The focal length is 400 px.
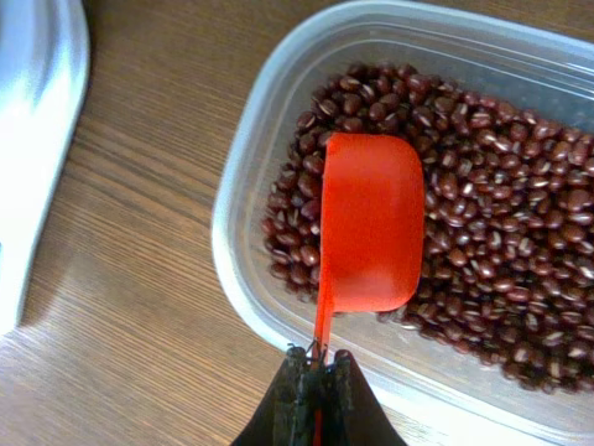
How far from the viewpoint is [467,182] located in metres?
0.14

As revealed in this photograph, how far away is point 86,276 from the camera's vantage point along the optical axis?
0.803 feet

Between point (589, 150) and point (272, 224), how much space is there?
11.3 cm

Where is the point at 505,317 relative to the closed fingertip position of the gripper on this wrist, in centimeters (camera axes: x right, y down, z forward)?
(7.0, 0.0, 4.8)

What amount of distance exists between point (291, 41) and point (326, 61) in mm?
14

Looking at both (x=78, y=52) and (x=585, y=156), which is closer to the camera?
(x=585, y=156)

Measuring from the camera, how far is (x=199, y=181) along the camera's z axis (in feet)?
0.73

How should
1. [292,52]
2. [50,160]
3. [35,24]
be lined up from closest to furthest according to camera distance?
[292,52]
[35,24]
[50,160]

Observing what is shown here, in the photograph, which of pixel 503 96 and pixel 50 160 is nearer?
pixel 503 96

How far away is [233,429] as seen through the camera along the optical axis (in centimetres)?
22.1

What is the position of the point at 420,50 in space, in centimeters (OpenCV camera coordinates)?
(4.0, -5.6, 12.7)

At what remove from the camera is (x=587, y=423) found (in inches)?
6.72

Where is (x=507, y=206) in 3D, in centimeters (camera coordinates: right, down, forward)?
(7.6, -0.6, 13.8)

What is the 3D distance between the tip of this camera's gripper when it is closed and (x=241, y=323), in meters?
0.13

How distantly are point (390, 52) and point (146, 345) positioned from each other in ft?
0.66

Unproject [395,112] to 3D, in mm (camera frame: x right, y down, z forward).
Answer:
(36, -40, 142)

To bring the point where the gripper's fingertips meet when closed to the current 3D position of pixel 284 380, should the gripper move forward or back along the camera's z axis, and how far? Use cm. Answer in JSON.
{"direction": "back", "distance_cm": 1.9}

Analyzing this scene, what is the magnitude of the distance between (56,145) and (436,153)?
201 mm

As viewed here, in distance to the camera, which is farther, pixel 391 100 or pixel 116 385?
pixel 116 385

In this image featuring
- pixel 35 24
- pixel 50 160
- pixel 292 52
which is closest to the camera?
pixel 292 52

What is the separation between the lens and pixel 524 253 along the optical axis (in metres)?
0.14

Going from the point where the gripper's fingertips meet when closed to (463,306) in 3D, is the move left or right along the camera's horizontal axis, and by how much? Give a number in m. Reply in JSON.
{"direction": "right", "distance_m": 0.055}

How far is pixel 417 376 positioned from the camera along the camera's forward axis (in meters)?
0.19

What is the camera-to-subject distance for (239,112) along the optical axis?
21.5 centimetres

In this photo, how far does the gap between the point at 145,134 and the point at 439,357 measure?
19.5 centimetres

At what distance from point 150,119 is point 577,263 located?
216 millimetres

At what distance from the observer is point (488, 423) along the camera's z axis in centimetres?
18.3
